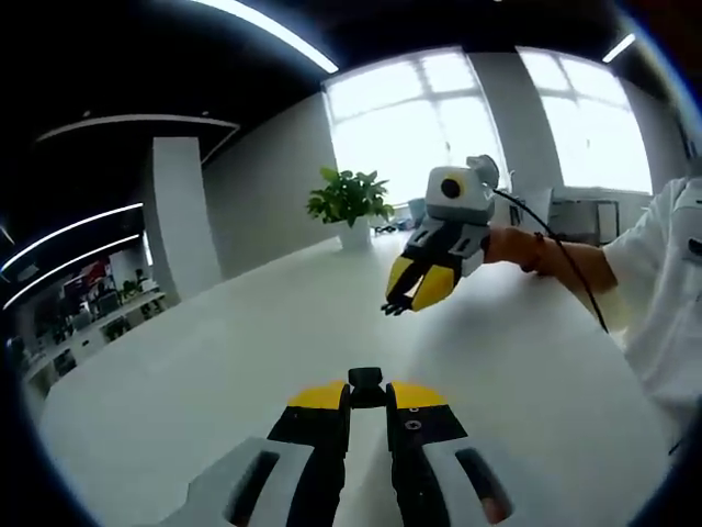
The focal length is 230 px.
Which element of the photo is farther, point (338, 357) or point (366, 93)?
point (366, 93)

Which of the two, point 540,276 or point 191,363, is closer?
point 191,363

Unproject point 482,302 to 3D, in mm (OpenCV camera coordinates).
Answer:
(157, 37, 271)

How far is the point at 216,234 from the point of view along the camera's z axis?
123.46 inches

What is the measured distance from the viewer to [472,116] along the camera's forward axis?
1606 millimetres

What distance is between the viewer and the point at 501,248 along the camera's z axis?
0.889 ft

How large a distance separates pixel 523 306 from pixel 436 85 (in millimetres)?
2393

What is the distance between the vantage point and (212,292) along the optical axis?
0.740m

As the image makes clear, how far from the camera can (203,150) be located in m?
2.536

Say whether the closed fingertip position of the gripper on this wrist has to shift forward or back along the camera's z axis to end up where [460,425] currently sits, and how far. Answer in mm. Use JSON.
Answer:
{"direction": "back", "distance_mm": 61}

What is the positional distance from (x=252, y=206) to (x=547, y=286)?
10.311 ft

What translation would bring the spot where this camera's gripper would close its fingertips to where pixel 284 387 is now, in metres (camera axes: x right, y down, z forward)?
(-0.068, 0.054, 0.064)

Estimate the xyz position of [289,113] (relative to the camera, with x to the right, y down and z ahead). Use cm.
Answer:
(-86.7, -192.8, 219.6)

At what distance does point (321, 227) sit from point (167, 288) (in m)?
1.936

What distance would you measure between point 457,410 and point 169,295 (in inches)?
112.44

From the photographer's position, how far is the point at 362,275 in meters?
0.520

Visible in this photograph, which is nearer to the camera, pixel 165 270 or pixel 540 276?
pixel 540 276

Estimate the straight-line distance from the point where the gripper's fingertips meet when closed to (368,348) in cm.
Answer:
11.4

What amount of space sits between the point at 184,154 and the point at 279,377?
304.7 centimetres

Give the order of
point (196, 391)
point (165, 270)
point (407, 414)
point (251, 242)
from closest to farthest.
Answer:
point (407, 414) < point (196, 391) < point (165, 270) < point (251, 242)

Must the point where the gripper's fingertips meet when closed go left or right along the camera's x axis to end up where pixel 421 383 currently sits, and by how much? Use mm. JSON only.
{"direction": "right", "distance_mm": 50}

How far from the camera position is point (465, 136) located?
1706 millimetres

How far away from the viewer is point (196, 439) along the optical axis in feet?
0.376

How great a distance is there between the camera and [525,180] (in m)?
1.551

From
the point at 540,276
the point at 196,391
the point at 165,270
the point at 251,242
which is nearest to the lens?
the point at 196,391

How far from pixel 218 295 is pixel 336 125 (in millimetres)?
2240

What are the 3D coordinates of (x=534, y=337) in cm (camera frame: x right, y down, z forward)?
(16.5, 6.0, 16.9)
